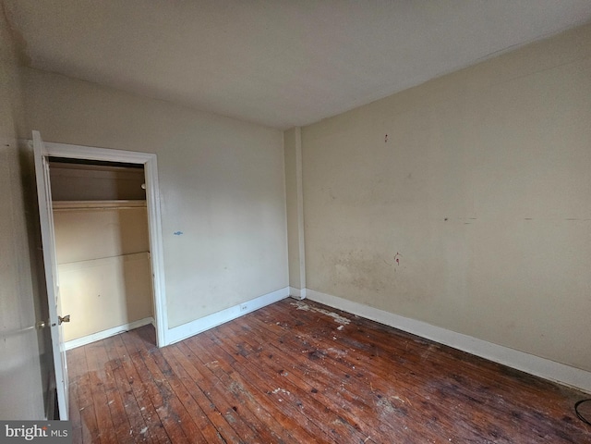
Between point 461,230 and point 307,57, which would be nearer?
point 307,57

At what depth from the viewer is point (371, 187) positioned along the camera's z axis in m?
3.07

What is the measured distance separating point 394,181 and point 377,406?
2186 mm

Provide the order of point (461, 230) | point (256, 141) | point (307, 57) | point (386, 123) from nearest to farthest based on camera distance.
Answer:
1. point (307, 57)
2. point (461, 230)
3. point (386, 123)
4. point (256, 141)

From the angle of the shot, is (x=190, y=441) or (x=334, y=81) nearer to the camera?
(x=190, y=441)

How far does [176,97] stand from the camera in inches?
103

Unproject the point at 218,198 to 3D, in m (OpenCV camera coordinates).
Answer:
(-1.00, -0.31, 3.17)

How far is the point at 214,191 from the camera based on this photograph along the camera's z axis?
313cm

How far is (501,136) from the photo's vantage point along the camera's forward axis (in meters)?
2.13

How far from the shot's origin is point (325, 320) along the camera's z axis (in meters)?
3.22

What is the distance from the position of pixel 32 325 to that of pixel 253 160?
2.73m

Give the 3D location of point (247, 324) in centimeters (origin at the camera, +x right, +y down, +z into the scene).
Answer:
(-62, 134, 320)

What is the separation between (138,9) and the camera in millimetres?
1459

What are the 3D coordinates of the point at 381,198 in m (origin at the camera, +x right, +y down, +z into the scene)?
(1.06, -0.29, 2.99)

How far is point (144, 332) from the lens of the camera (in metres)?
3.06

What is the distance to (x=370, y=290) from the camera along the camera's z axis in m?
3.19

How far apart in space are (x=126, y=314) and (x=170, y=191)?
1713 mm

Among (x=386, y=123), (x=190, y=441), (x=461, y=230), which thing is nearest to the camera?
(x=190, y=441)

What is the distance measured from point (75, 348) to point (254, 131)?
11.1 feet

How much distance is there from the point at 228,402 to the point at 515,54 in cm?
366

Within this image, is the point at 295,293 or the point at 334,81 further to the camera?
the point at 295,293

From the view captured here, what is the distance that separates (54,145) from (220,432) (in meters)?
2.60

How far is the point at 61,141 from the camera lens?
210 cm
